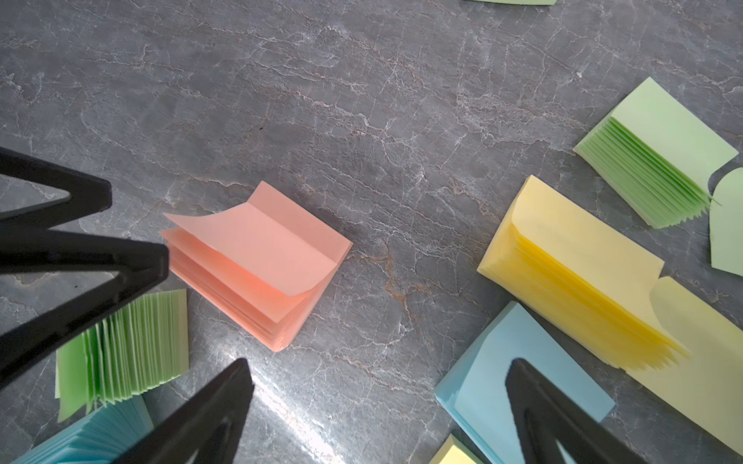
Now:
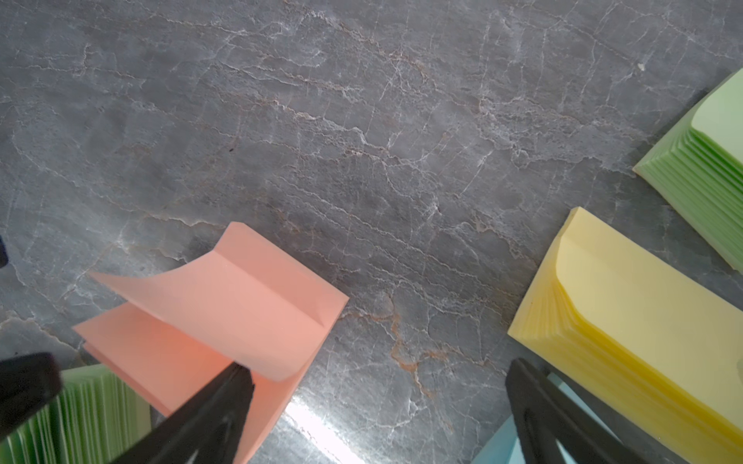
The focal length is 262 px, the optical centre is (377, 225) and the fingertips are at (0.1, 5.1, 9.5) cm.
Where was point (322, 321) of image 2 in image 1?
[332, 257]
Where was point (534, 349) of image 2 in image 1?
[497, 280]
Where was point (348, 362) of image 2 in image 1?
[351, 293]
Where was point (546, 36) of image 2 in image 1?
[508, 50]
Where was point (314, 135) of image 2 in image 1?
[328, 119]
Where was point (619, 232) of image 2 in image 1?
[562, 195]
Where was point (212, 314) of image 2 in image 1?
[248, 245]
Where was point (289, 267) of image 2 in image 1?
[306, 217]
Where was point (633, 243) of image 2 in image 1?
[572, 203]
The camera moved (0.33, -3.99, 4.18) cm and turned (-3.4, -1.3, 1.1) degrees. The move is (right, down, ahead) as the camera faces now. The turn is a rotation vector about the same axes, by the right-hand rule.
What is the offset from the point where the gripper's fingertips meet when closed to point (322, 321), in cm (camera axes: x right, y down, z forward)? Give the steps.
Match in image 1: (332, 257)
Lens distortion: small
Without the rotation = (332, 257) rotated by (3.4, 1.3, -1.1) degrees = (339, 242)
Parallax in y = 242 - 321 = -79 px
Pixels from centre = 242 - 225 = 17 px
Depth = (focal length × move down - pixels from centre × move ahead) / parallax = (262 × (-3.99) - 17 × 4.18) / (-79) = (-1045.38 - 71.06) / (-79) = -1116.44 / (-79) = 14.1 cm
Right of the camera ≈ -3.0 cm
Down from the camera ≈ 4.9 cm
From the fingertips = (right, down, depth) - fingertips = (-3.0, 4.9, 14.1) - (0.1, 5.1, 9.5) = (-3.1, -0.2, 4.6) cm
Between the fingers? no
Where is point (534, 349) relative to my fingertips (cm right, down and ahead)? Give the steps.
Match in image 1: (497, 280)
Lens distortion: small
Without the rotation = (497, 280) rotated by (3.4, 1.3, -1.1) degrees = (504, 262)
Parallax in y = 262 - 349 = -87 px
Pixels from centre = 262 - 225 = 37 px
Depth = (focal length × move down - pixels from centre × move ahead) / parallax = (262 × (-3.99) - 37 × 4.18) / (-87) = (-1045.38 - 154.66) / (-87) = -1200.04 / (-87) = 13.8 cm
Right of the camera ≈ 8.2 cm
Down from the camera ≈ 6.1 cm
From the fingertips = (right, down, depth) - fingertips = (8.2, 6.1, 13.8) - (0.1, 5.1, 9.5) = (8.1, 1.0, 4.3) cm
Between the fingers? no
